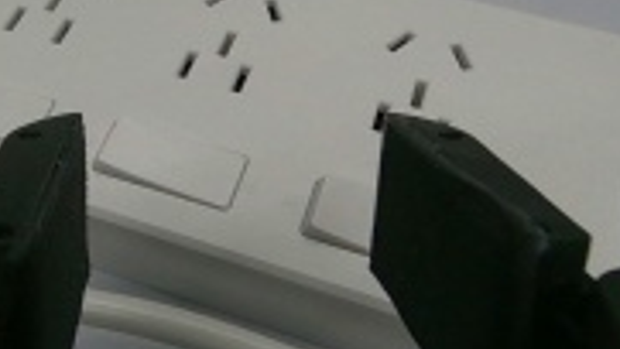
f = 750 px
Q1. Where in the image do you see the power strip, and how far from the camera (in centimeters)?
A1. (522,80), 18 centimeters

